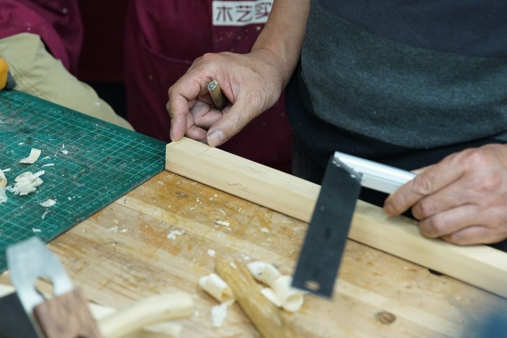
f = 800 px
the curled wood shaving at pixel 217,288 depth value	77.9 cm
